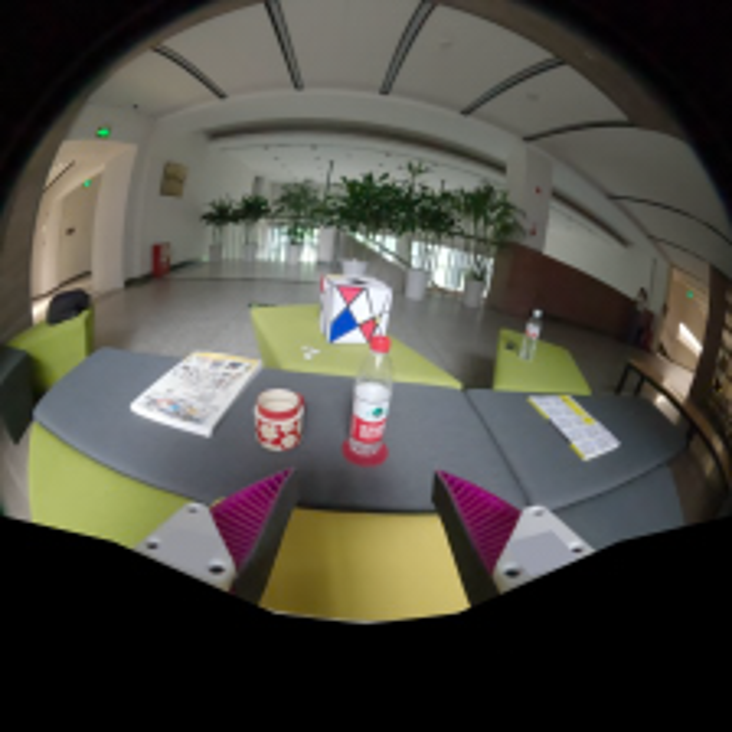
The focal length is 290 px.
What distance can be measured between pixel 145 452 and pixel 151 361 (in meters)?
0.434

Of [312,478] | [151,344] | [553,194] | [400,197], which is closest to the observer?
[312,478]

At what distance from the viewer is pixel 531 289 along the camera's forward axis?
4123 mm

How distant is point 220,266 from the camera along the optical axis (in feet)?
16.015

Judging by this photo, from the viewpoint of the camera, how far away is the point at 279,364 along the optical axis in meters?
0.875

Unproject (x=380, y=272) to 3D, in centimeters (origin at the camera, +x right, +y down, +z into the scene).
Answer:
(26.0, -168.8, 505.3)

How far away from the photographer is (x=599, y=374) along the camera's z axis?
8.177 feet

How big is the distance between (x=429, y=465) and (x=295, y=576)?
33.5 centimetres

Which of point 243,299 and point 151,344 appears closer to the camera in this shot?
point 151,344

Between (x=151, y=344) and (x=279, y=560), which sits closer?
(x=279, y=560)

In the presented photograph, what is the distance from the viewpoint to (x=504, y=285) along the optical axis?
4119mm

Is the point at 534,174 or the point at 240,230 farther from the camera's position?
the point at 240,230

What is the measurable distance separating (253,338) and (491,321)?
9.757 feet

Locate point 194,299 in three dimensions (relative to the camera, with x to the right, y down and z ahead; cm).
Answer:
(-198.3, -76.2, 280.3)

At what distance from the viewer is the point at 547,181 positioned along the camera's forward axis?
321.2 centimetres

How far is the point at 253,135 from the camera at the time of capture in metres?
4.073

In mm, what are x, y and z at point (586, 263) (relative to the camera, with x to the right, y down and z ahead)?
(6567, -3044, 6156)

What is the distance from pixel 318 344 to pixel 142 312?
2607 mm

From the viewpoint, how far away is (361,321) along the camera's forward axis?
996 mm

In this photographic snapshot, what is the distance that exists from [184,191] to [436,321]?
17.446ft

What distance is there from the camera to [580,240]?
5898mm

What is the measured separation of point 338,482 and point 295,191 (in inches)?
247.55

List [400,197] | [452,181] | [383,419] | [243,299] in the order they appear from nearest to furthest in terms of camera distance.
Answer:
[383,419]
[243,299]
[400,197]
[452,181]
